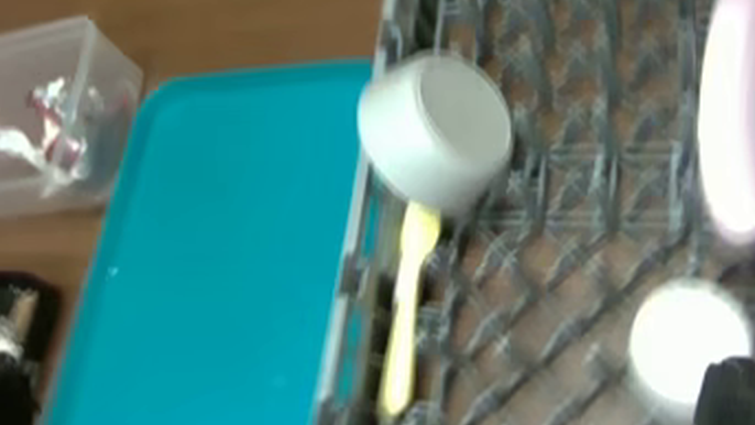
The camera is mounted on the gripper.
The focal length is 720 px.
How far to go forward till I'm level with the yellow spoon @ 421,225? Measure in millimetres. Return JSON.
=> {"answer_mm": 379}
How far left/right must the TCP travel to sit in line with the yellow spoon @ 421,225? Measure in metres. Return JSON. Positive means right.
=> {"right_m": 0.04}
